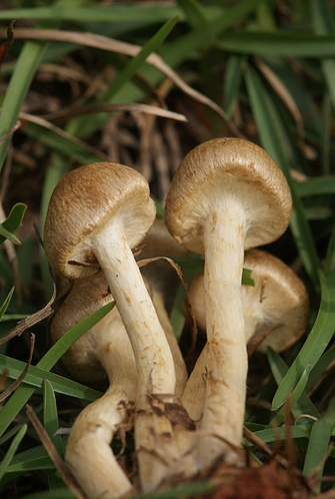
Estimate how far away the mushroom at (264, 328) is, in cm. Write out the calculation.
Opposite edges: (183, 395), (308, 294)
Real span ≈ 5.2 cm
Span in pixels = √((308 - 183)² + (395 - 294)²) = 161 px
Focal length ≈ 2070 px
Distance from the camera = focal length · real span / span in pixels = 2070 · 5.2 / 161 = 66.9 cm
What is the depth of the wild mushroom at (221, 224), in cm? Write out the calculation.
Opposite edges: (227, 138), (227, 453)
Real span ≈ 9.9 cm
Span in pixels = 453 - 138 = 315 px
Distance from the camera = focal length · real span / span in pixels = 2070 · 9.9 / 315 = 65.1 cm
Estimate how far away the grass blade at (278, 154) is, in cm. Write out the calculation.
Opposite edges: (252, 67), (318, 288)
Real span ≈ 7.8 cm
Span in pixels = √((318 - 252)² + (288 - 67)²) = 231 px
Distance from the camera = focal length · real span / span in pixels = 2070 · 7.8 / 231 = 69.9 cm
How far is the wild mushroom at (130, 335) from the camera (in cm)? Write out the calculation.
Opposite edges: (90, 163), (130, 490)
Real span ≈ 10.4 cm
Span in pixels = √((130 - 90)² + (490 - 163)²) = 329 px
Distance from the camera = focal length · real span / span in pixels = 2070 · 10.4 / 329 = 65.4 cm
